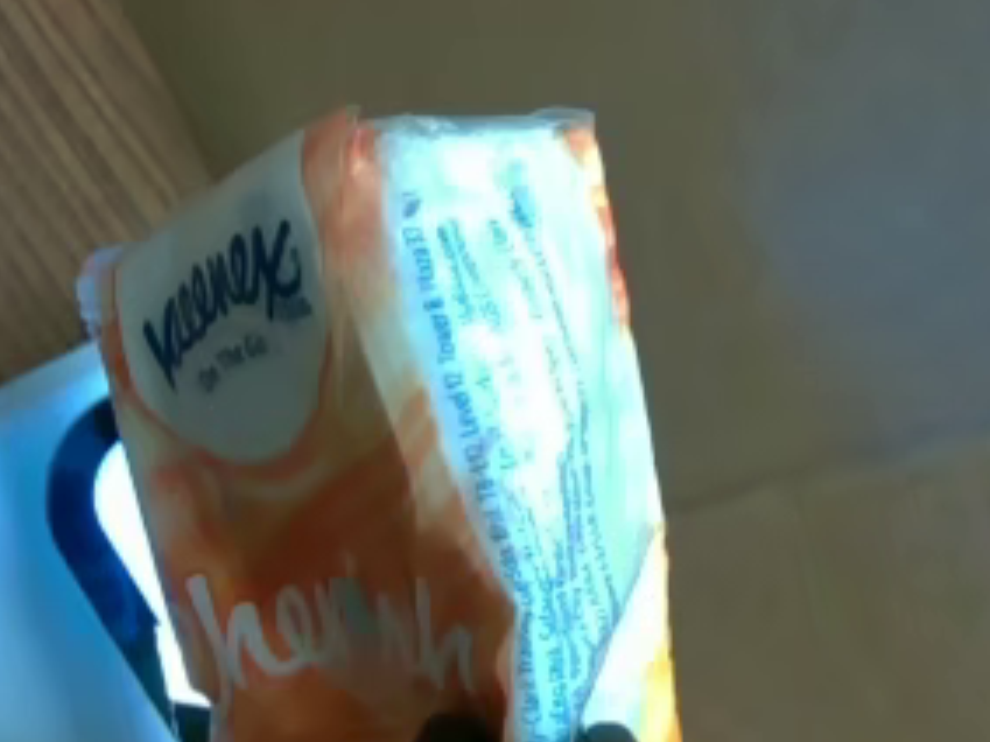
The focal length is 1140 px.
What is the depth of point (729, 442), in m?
0.258
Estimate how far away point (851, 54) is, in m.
0.220
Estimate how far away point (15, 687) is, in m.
0.145
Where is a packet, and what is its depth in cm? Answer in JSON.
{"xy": [365, 334], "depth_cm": 8.9}
